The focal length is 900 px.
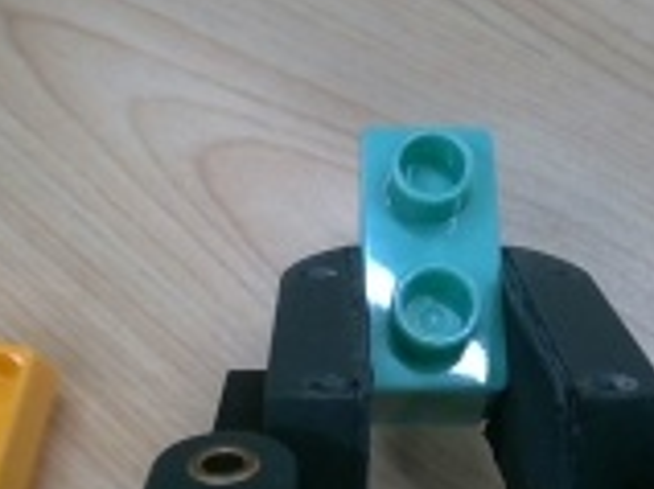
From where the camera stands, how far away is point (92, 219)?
13.8 centimetres

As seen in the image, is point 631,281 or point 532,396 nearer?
point 532,396

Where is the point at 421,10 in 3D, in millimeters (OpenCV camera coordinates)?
(16, -38, 147)

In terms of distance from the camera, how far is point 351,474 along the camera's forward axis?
74 mm

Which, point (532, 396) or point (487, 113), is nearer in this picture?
point (532, 396)

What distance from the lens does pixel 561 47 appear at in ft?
0.463

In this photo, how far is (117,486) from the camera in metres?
0.121

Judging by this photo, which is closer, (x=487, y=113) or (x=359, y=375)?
(x=359, y=375)

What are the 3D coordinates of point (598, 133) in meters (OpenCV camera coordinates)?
(0.041, -0.017, 0.134)

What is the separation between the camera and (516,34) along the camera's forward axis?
5.63 inches

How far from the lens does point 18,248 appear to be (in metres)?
0.138

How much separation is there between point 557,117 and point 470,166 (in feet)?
0.162

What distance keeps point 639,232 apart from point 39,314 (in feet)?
0.289

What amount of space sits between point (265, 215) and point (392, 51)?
35mm

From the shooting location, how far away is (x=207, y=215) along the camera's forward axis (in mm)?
136

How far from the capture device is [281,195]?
5.36 inches
